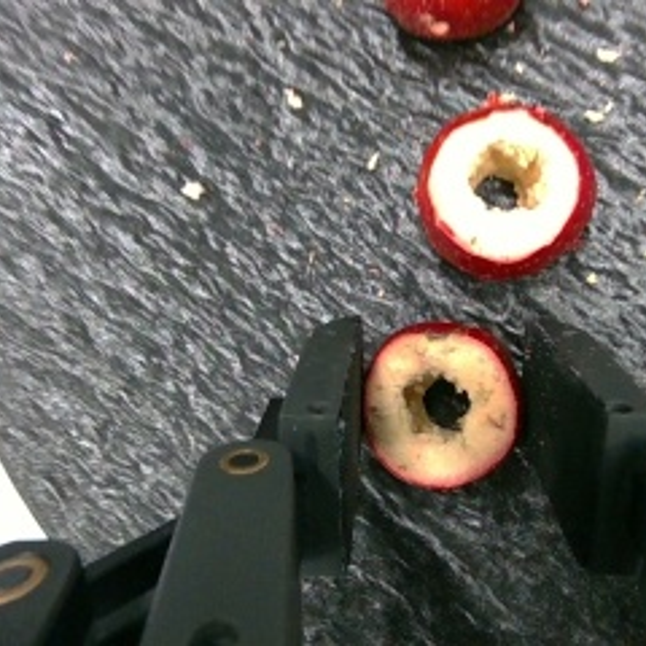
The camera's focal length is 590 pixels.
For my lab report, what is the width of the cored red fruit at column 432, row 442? Best guess: 2.2 cm.
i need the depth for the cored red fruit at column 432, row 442 8.3 cm from the camera.
